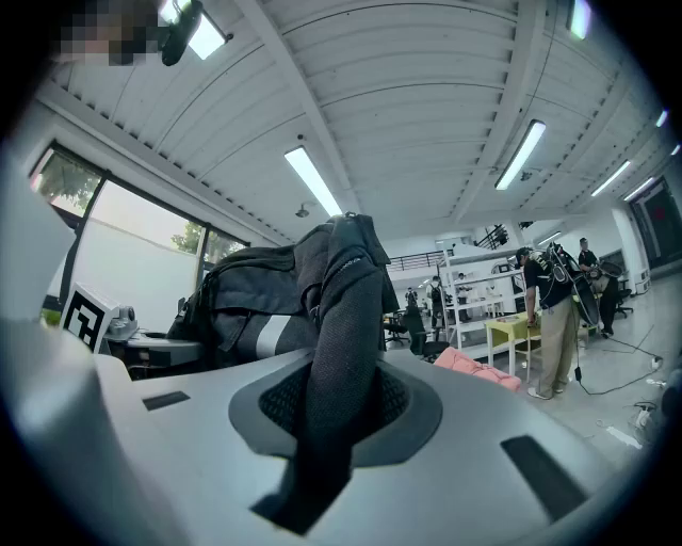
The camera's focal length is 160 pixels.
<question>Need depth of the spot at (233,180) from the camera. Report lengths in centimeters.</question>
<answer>177.9 cm</answer>
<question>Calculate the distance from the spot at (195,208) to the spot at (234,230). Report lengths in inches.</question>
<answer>32.1 in</answer>
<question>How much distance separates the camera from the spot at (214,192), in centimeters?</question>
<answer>185.9 cm</answer>
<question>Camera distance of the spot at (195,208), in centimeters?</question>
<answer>172.6 cm</answer>
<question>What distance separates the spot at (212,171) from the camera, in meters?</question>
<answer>1.530 m</answer>
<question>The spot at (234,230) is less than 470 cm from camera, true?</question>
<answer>yes</answer>
